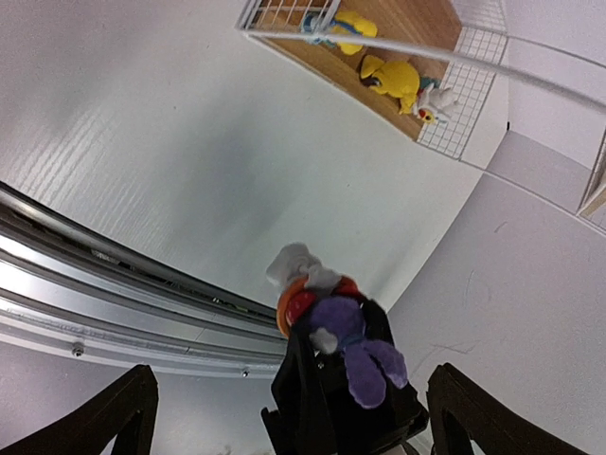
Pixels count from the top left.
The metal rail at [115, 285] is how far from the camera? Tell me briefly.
The depth of the metal rail at [115, 285] is 22.0 centimetres.
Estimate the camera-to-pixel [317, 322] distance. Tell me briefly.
Relative to the camera, pixel [317, 322] sits at a depth of 16.5 centimetres.
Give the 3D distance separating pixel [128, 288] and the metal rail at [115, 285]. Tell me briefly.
Pixel [128, 288] and the metal rail at [115, 285] sit about 1.3 centimetres from each other.
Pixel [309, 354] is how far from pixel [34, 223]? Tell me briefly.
The actual distance between pixel [34, 223] and pixel [309, 354] is close to 19.3 centimetres.
